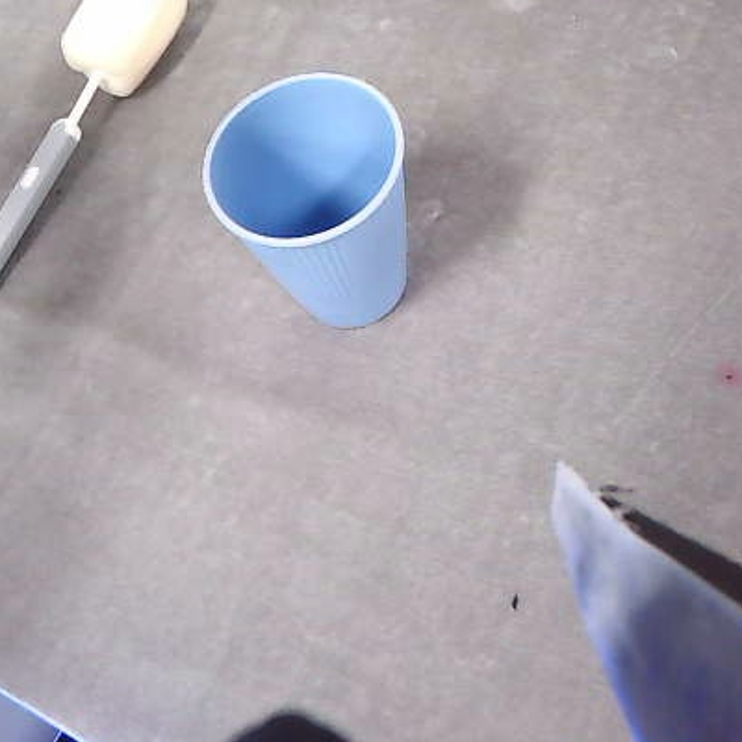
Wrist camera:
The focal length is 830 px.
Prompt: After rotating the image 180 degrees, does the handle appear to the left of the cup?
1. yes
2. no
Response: 2

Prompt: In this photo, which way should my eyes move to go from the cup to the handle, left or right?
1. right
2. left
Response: 2

